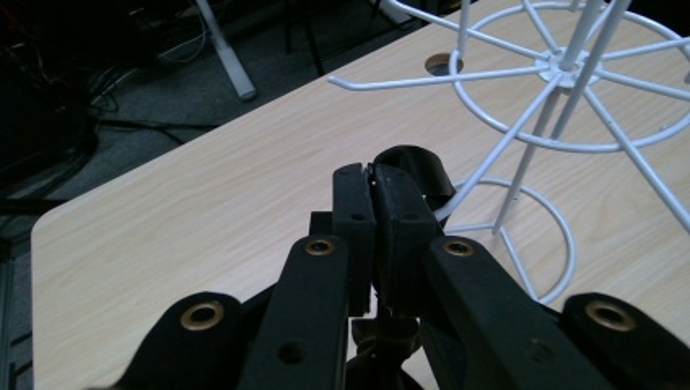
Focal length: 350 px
Give me the range from the camera to pixel <290, 28>.
roughly 65.1 inches

Compute the depth of the black strap at <417, 166> in camera coordinates.
roughly 5.1 inches

Please tell me the depth of pixel <70, 187> as seen from the camera.
roughly 52.8 inches

the depth at pixel <87, 242>?
roughly 15.7 inches

Which of pixel <358, 78> and pixel <402, 247> is at the front, depth-wise?
pixel <402, 247>

